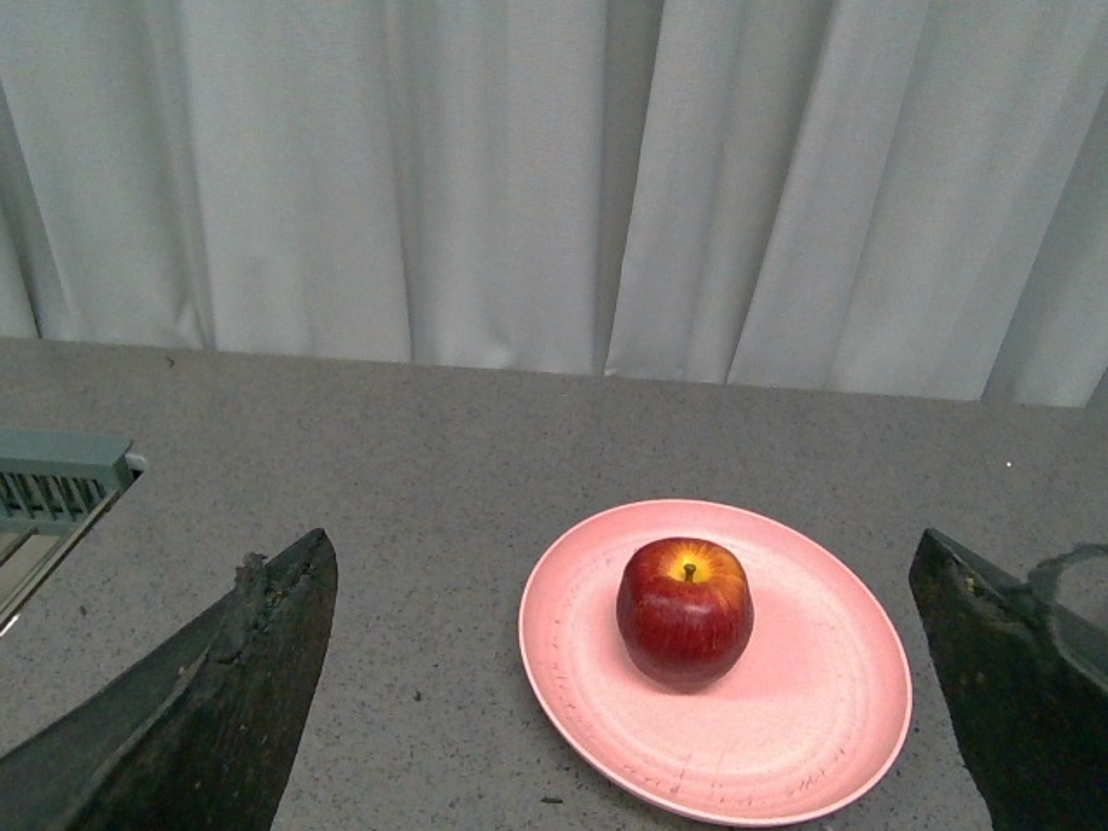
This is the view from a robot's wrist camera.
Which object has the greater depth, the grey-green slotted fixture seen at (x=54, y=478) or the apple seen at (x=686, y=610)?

It would be the grey-green slotted fixture.

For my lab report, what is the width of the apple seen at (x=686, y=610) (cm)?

It measures about 7 centimetres.

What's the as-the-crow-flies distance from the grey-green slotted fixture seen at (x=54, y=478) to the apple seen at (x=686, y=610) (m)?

roughly 0.52 metres

